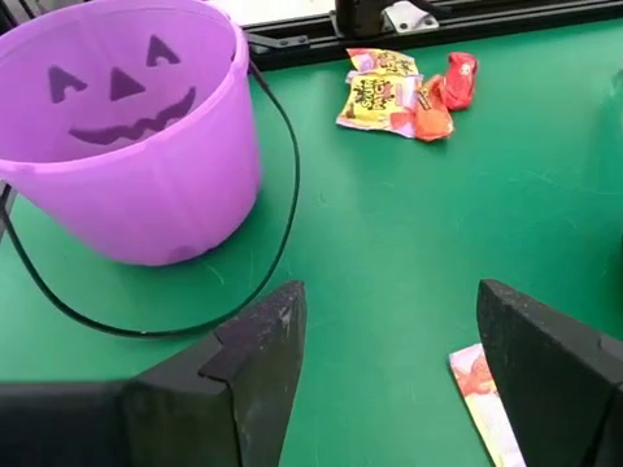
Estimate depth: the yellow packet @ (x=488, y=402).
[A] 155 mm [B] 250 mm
[B] 250 mm
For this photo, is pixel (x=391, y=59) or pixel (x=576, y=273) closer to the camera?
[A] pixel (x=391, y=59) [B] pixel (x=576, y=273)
[B] pixel (x=576, y=273)
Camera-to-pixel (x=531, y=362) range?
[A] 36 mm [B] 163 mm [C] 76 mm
[C] 76 mm
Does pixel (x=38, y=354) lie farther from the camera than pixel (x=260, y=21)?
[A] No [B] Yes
[A] No
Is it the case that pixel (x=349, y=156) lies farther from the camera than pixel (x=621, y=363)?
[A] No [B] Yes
[B] Yes
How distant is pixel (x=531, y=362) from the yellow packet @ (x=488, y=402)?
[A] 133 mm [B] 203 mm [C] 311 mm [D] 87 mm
[B] 203 mm
